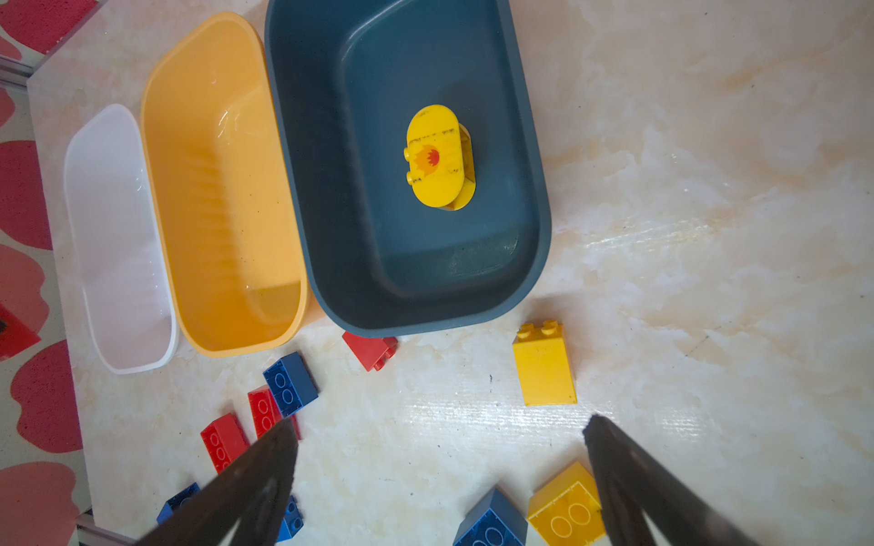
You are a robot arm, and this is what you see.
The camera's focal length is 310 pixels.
Increasing the gripper's distance from the yellow brick at pixel 538,346 requires a lateral move to the left.
The gripper is, relative to the dark blue-grey tub at pixel 411,268 in this image, on the right.
Toward the yellow brick at pixel 538,346, the rounded yellow lego at pixel 438,152 must move in the image in this vertical direction: down.
